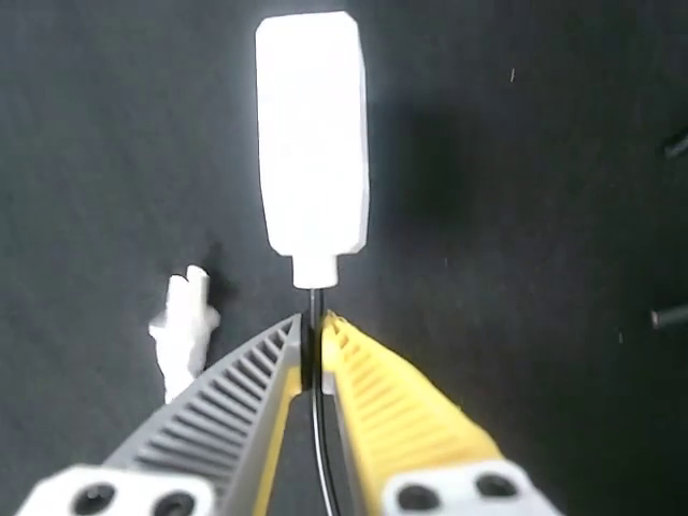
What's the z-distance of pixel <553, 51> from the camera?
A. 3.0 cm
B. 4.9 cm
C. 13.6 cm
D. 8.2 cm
C. 13.6 cm
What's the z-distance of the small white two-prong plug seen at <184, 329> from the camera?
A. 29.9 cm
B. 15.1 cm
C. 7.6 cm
B. 15.1 cm
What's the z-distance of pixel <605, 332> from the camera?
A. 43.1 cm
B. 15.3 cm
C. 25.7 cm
B. 15.3 cm
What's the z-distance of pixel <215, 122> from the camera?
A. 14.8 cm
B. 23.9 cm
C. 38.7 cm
A. 14.8 cm
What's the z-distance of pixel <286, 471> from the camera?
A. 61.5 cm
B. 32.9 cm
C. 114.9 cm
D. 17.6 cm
D. 17.6 cm
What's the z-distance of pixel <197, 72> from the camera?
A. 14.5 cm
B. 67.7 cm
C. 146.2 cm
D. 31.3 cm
A. 14.5 cm
